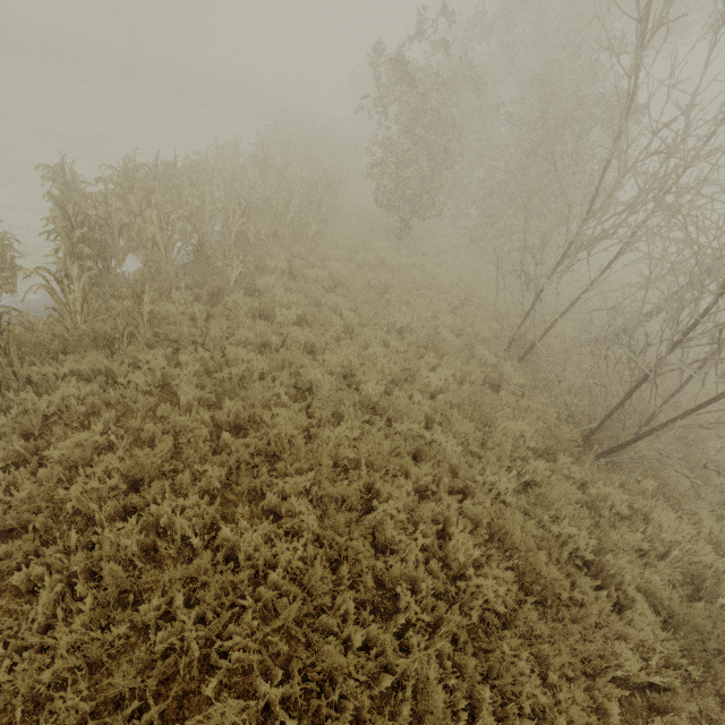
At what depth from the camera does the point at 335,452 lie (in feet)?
18.7

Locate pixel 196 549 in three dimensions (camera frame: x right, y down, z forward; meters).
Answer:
(-1.97, 2.22, 4.30)

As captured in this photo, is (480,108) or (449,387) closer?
(449,387)

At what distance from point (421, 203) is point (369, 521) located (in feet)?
38.5

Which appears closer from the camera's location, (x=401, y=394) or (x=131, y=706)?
(x=131, y=706)

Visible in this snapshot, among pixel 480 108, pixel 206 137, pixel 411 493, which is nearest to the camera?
pixel 411 493

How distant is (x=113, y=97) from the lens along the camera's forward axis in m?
23.5

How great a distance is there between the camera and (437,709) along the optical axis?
11.0 feet

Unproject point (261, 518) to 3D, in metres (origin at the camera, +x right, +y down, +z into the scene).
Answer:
(-1.34, 2.05, 4.77)

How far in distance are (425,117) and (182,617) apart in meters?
13.2

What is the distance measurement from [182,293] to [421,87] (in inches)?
387

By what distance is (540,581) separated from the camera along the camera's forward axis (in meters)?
4.46

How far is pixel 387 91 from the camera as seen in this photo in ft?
37.4

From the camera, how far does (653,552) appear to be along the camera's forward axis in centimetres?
555

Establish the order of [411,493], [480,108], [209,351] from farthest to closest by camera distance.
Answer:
1. [480,108]
2. [209,351]
3. [411,493]

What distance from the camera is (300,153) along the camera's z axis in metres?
16.1

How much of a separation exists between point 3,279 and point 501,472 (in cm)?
948

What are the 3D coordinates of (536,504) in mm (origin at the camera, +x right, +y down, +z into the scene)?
(2919, 2387, 6086)

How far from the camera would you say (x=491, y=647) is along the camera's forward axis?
4.14 meters

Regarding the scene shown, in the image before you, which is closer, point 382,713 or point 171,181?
point 382,713

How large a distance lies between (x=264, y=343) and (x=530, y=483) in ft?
18.7

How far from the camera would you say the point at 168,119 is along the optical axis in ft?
75.3

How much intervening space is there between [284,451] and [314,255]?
22.7 ft
